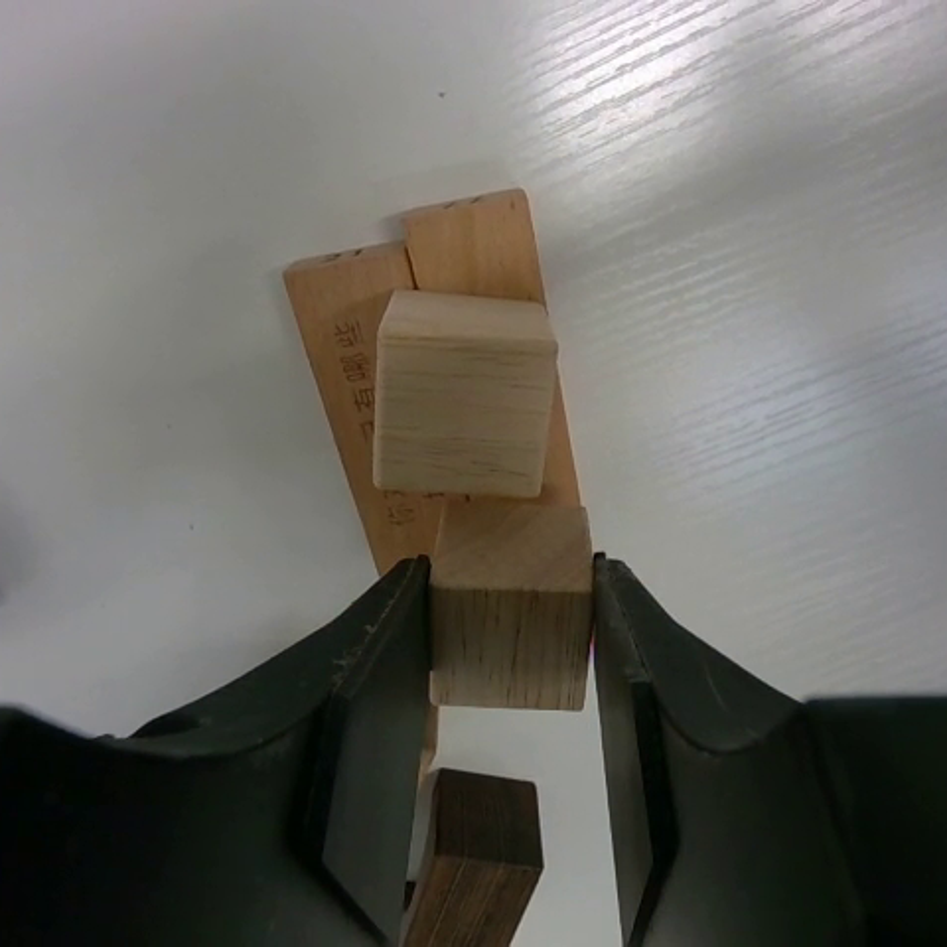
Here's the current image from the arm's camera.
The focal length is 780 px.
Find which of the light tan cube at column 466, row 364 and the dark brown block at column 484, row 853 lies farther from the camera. the dark brown block
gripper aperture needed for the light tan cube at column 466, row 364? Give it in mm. ~29 mm
